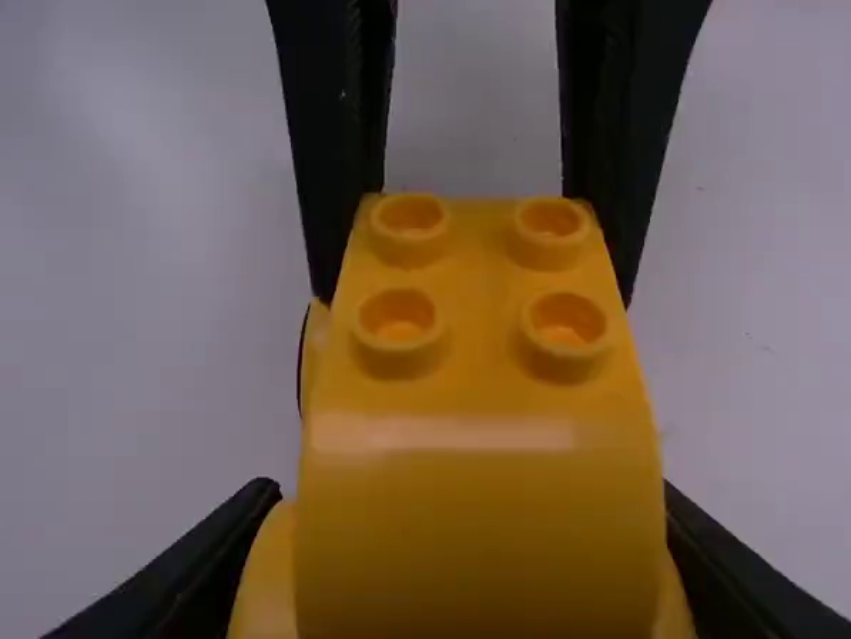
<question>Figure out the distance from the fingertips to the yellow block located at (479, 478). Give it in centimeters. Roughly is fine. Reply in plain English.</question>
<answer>Distance from the fingertips to the yellow block located at (479, 478): 4 cm.</answer>
